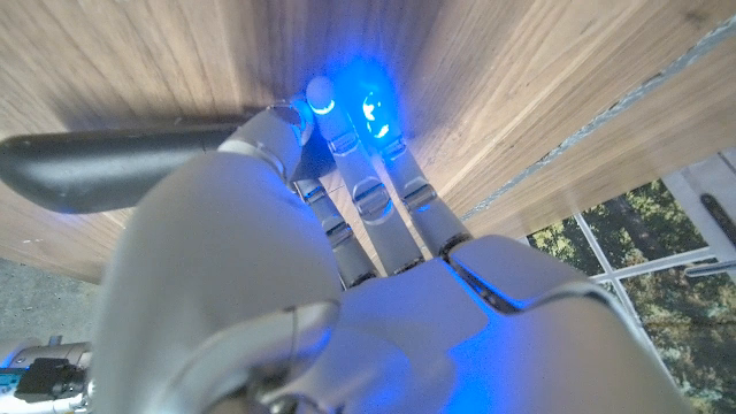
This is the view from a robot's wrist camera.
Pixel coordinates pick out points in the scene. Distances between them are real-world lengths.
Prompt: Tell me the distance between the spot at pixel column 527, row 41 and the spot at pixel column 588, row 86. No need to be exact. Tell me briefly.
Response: About 3 in, straight-line.

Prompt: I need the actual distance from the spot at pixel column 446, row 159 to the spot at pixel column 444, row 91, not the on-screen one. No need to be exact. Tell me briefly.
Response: Straight line: 3 in.

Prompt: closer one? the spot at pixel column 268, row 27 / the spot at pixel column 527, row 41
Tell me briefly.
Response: Should be the spot at pixel column 268, row 27.

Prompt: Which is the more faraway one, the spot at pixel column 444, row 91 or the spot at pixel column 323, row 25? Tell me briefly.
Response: The spot at pixel column 444, row 91 is further away.

